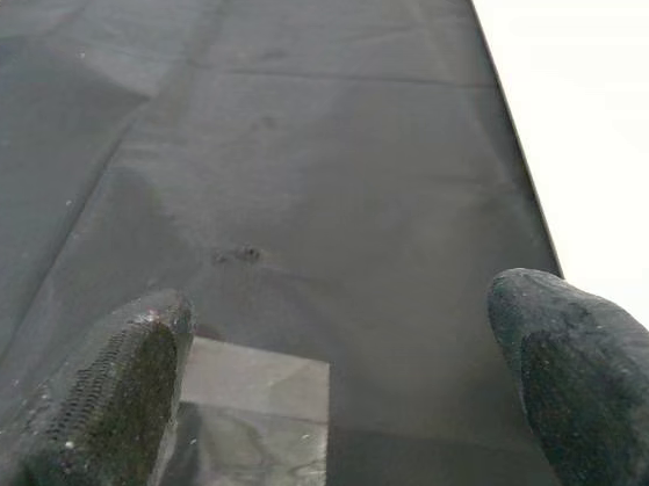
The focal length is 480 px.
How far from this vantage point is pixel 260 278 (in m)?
0.191

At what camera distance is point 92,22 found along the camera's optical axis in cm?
34.0

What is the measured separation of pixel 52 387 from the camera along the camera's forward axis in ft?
0.209

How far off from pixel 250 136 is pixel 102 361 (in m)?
0.209

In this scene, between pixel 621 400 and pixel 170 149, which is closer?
pixel 621 400

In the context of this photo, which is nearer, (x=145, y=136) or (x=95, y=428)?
(x=95, y=428)

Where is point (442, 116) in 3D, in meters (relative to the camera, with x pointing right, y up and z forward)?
(0.071, 0.077, 0.290)

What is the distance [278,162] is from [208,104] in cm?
7.0

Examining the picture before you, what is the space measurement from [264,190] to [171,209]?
0.148 ft

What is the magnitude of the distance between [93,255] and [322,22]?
0.275 m

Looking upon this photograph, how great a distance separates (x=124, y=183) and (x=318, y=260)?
9.9cm

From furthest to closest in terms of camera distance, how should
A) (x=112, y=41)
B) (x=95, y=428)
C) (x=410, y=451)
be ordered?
(x=112, y=41) > (x=410, y=451) > (x=95, y=428)

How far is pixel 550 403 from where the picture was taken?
0.078m

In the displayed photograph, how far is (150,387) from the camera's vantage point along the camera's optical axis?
0.245 feet

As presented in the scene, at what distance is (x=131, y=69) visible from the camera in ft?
0.982

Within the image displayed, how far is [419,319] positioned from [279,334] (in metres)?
0.055

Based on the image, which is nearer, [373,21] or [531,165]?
[531,165]

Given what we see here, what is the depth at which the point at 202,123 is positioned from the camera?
26.7 cm

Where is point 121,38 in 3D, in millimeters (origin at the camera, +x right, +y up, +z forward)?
(-144, 145, 327)

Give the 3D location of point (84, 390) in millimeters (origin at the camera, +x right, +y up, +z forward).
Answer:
(-33, -20, 63)

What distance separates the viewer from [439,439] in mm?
150

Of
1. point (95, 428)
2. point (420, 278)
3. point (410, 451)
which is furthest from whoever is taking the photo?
point (420, 278)

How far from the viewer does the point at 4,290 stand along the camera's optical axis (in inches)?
6.90
